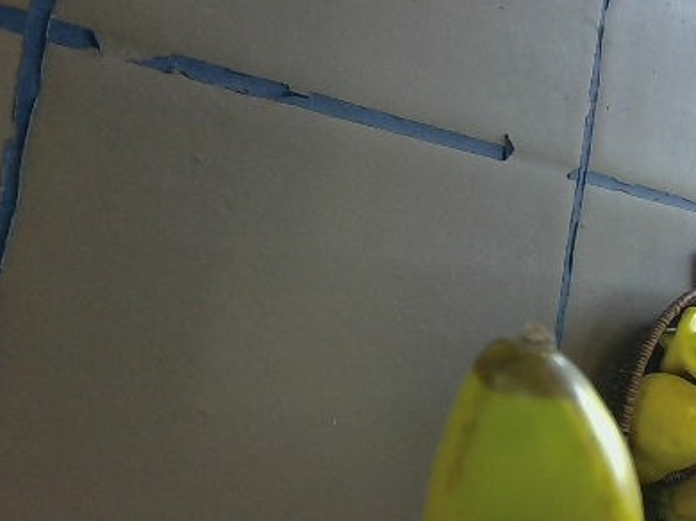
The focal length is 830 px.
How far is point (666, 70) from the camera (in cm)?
70.8
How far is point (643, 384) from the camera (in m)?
0.652
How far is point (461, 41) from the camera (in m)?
0.523
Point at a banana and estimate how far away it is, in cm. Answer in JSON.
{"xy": [534, 518], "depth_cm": 12.6}
